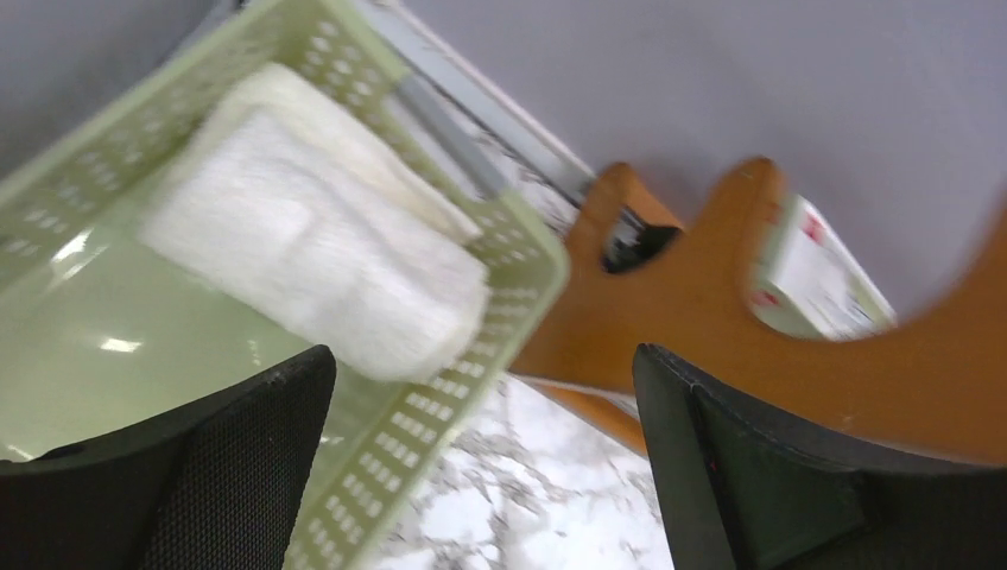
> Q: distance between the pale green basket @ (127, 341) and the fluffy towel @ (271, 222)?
4 inches.
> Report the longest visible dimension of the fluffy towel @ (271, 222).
6 inches.
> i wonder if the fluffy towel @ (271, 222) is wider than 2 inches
Yes.
